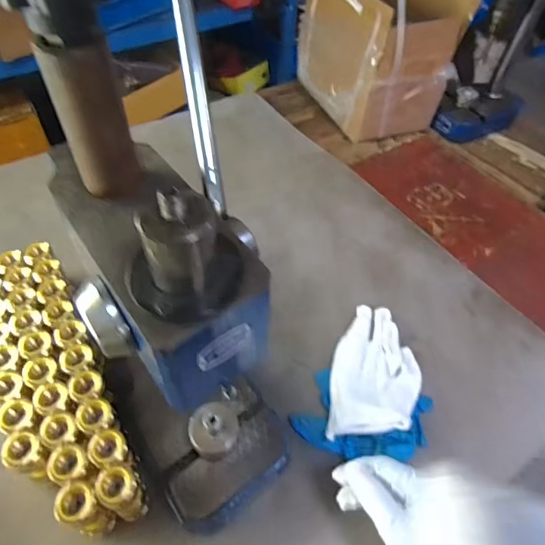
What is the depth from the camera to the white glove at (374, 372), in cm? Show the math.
Opposite edges: (367, 305), (367, 435)
True size parallel to the image plane ≈ 15.1 cm
Size in pixels = 435 - 305 = 130 px
Focal length ≈ 420 px
Depth = focal length * true size / size in pixels = 420 * 15.1 / 130 = 48.8 cm
